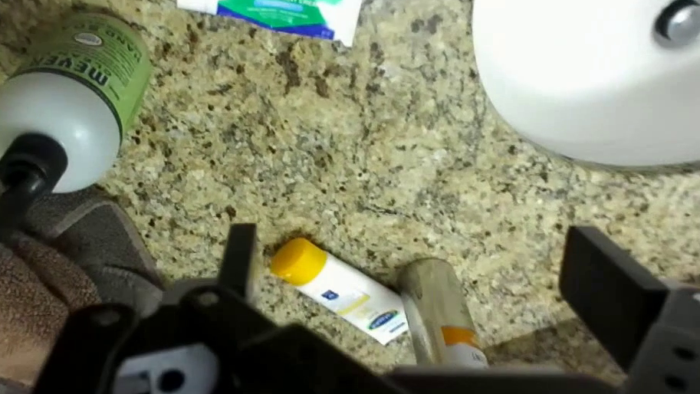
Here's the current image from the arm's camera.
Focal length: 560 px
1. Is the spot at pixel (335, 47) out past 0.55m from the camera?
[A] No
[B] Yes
[A]
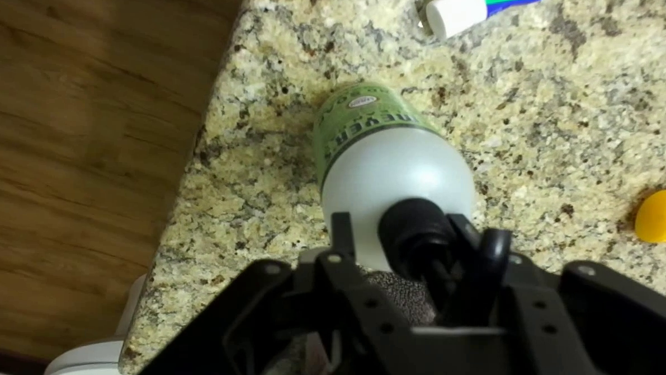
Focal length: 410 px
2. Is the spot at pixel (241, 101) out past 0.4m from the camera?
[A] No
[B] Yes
[A]
